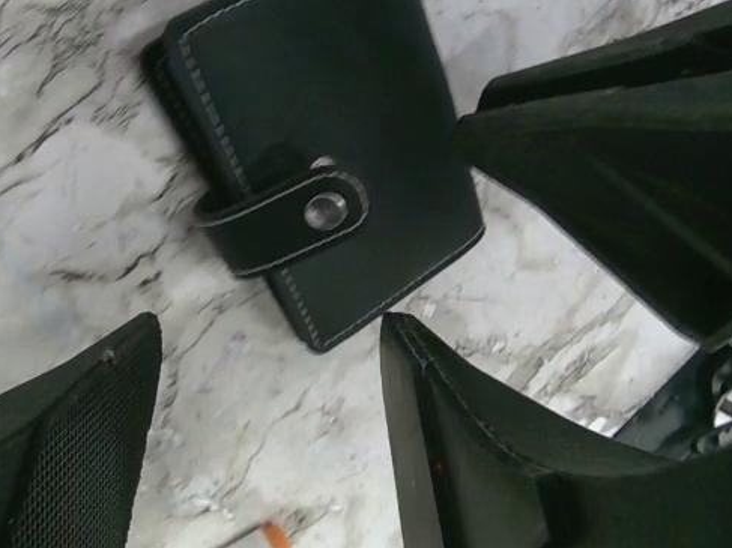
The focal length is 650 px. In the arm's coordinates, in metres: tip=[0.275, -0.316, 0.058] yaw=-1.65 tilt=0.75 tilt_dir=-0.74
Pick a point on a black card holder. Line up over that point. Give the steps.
Black card holder: pixel (293, 71)
Going straight down, the gripper lands at: (198, 269)
Offset right in the picture: about 0.020 m
Offset up in the picture: about 0.055 m
Picture right, in the arm's axes = (cos(yaw), sin(yaw)) = (cos(-1.65), sin(-1.65)) = (-0.079, -0.997)
Picture up, in the arm's axes = (-sin(yaw), cos(yaw)) = (0.997, -0.079)
Move = offset right * picture right + offset up * picture up = 0.020 * (-0.079, -0.997) + 0.055 * (0.997, -0.079) = (0.053, -0.024) m
Goal = tip + move = (0.275, -0.316) + (0.053, -0.024) = (0.328, -0.340) m
Distance to move = sqrt(0.053^2 + (-0.024)^2) = 0.058 m
Lined up before moving (within 0.02 m)? 0.058 >= 0.02, so no
